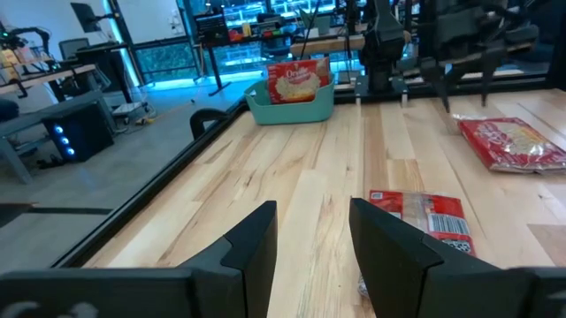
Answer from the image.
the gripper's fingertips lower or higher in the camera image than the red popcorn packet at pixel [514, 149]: lower
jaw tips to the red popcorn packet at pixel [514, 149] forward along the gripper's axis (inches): 11.2
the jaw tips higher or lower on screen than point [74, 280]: higher
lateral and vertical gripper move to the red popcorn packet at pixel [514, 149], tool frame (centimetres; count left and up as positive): (-31.0, -6.4)
